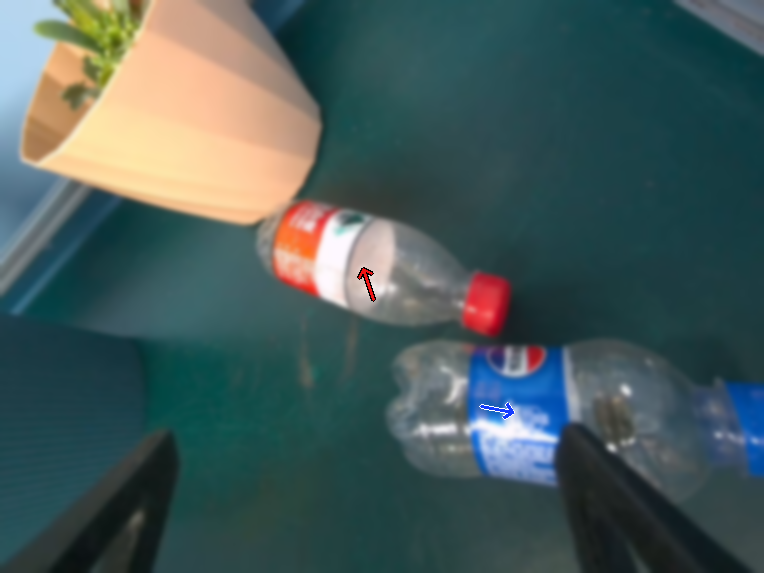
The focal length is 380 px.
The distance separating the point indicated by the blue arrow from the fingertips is 100 mm.
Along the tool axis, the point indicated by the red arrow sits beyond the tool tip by 137 mm.
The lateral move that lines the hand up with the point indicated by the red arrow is 10 mm right.
